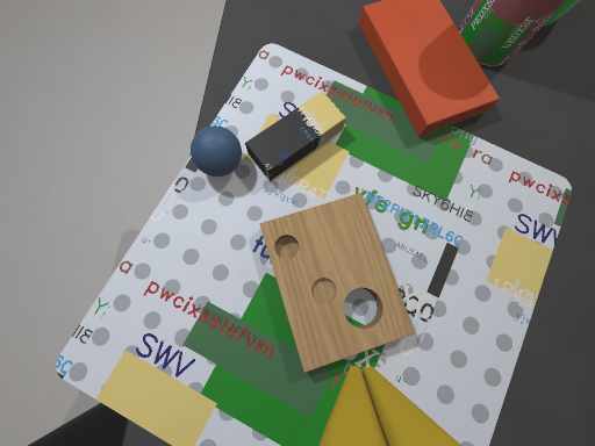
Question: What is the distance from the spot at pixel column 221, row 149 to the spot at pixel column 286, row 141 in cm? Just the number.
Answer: 5.9

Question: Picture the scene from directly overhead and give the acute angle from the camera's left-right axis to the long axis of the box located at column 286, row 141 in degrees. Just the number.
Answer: 38

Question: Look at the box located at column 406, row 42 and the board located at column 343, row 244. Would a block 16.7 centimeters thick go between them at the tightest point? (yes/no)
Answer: No

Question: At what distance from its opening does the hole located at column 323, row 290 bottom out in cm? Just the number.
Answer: 0.4

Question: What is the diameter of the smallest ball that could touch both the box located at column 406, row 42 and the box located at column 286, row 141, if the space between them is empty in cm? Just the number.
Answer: 6.8

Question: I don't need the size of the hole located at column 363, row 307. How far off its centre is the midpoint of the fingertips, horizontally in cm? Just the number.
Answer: 3.9

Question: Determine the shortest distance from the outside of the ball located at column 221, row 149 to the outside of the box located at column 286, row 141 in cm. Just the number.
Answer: 0.4

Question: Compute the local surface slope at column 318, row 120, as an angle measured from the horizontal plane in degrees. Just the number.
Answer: 0

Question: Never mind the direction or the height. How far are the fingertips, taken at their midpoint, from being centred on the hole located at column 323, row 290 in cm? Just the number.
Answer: 3.5

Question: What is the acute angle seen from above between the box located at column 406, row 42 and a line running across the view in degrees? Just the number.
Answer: 68

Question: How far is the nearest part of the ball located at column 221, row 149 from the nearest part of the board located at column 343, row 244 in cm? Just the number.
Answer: 5.4

